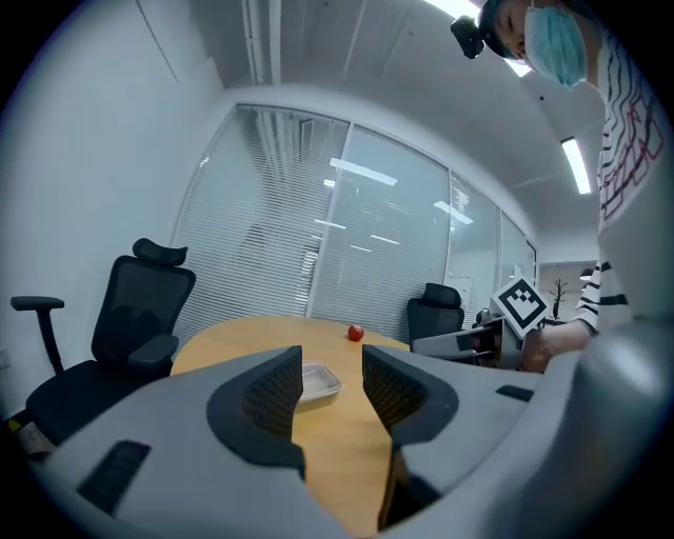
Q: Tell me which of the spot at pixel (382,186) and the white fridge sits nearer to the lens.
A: Can't see any white fridge.
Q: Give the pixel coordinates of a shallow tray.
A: (323,382)
